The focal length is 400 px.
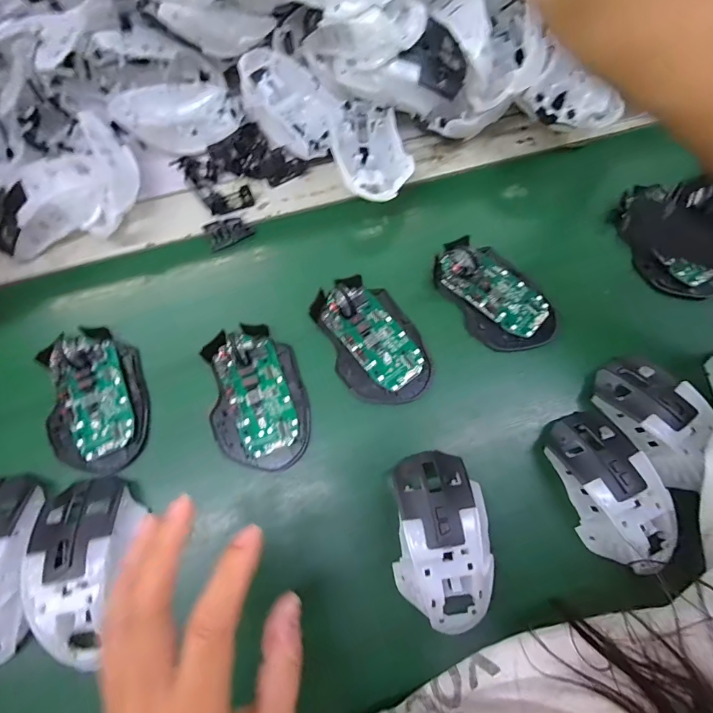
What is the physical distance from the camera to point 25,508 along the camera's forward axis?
276mm

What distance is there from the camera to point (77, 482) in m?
0.289

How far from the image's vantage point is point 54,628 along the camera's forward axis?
244mm

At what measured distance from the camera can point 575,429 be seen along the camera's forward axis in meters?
0.304

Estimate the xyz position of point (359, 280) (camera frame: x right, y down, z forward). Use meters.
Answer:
(0.002, -0.065, 0.343)

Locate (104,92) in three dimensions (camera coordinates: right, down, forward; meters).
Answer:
(-0.229, -0.240, 0.365)

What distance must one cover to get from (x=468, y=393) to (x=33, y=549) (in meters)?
0.382

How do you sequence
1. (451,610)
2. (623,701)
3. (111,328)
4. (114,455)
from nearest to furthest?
1. (623,701)
2. (451,610)
3. (114,455)
4. (111,328)

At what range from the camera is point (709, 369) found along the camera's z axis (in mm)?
331

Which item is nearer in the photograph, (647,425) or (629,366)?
(647,425)

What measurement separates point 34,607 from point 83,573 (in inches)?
1.33

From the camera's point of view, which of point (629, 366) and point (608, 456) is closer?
point (608, 456)

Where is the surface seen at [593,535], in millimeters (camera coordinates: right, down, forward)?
(171, 130, 291)

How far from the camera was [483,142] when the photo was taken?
1.328 ft

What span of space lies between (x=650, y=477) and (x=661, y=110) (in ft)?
0.743

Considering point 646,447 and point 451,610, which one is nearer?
point 451,610

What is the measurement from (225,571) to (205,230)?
291 millimetres

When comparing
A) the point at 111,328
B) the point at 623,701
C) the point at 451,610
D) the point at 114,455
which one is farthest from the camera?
the point at 111,328

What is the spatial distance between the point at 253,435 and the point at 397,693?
217 mm

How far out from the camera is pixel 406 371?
321mm

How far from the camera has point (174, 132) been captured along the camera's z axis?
1.220 feet

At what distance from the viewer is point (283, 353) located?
1.076 ft

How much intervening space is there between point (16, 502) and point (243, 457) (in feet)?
0.506
